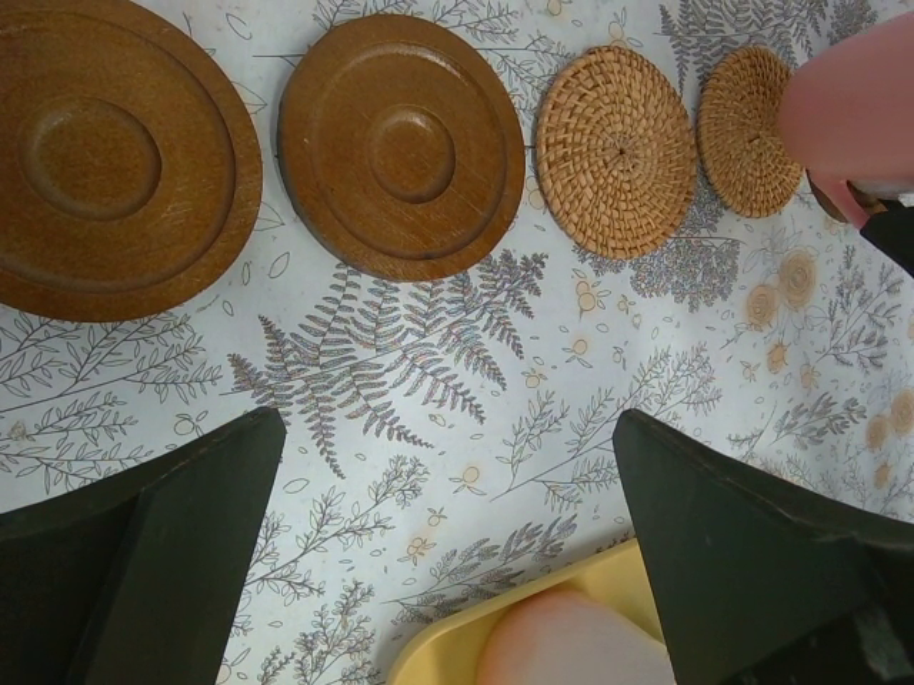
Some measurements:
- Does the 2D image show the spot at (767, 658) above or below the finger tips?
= below
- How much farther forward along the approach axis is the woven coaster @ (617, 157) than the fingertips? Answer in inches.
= 7.0
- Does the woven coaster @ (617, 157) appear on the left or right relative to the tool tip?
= right
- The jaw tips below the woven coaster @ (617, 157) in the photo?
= yes
